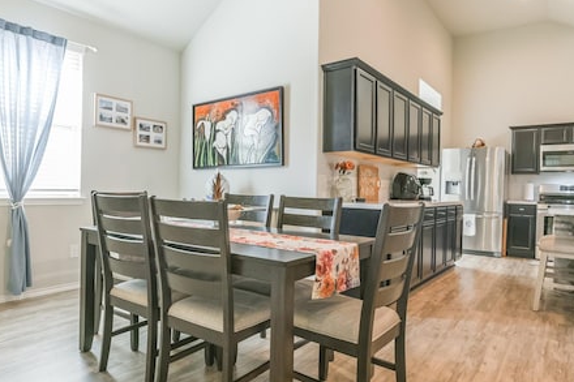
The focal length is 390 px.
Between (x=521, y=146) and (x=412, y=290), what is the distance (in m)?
4.03

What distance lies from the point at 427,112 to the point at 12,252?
5013 millimetres

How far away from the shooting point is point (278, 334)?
58.4 inches

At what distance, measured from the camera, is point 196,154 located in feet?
15.0

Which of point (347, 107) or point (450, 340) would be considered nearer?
point (450, 340)

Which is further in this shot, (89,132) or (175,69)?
(175,69)

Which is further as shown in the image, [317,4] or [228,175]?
[228,175]

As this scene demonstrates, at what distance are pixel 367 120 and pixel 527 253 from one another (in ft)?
13.8

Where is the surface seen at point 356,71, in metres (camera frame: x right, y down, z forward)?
(0.61, -1.08, 3.48)

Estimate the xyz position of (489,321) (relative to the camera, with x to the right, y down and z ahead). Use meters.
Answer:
(1.60, 1.03, 3.24)

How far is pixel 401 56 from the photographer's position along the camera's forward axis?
5.20 meters

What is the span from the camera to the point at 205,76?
4496mm

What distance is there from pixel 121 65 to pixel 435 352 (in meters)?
4.03

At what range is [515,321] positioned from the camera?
3271mm

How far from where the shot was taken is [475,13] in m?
6.40

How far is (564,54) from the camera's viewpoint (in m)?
6.52

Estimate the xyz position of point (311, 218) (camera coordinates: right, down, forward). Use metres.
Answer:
(0.15, 0.17, 2.50)

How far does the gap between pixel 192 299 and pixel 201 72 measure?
11.1 feet

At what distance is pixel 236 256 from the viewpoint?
1.58 metres

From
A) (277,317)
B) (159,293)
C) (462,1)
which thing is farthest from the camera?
(462,1)

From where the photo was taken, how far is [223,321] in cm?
160

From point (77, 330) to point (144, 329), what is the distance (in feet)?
1.58

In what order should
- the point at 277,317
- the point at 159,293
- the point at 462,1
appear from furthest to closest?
the point at 462,1
the point at 159,293
the point at 277,317
